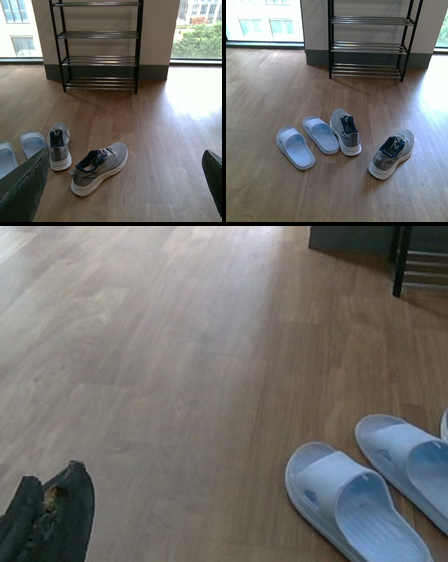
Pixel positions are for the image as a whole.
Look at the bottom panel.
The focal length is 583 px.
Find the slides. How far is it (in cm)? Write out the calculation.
Location: (358, 514)
Edge pixels: (334, 546), (387, 489)
Apparent size = √((387 − 334)² + (546 − 489)²) = 78 px
Real size ≈ 9.7 cm
Distance = focal length × real size / apparent size = 583 × 9.7 / 78 = 72.5 cm
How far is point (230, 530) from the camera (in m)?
0.706
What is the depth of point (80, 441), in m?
0.830
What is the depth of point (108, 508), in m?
0.730
